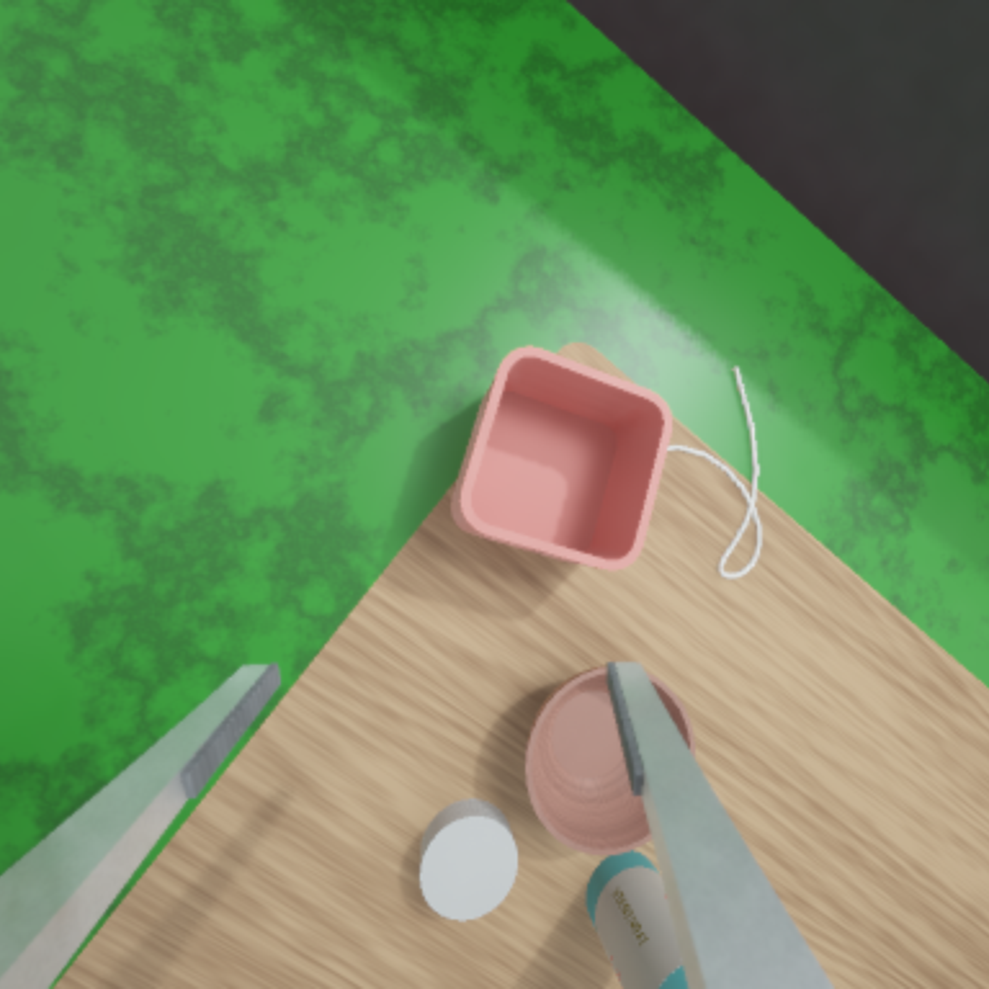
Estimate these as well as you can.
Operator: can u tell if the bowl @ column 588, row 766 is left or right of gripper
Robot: It's right for the bowl.
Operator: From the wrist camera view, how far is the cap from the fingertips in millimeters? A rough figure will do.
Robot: Distance is 198 millimeters.
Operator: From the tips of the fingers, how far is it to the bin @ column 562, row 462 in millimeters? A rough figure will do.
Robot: About 192 millimeters.
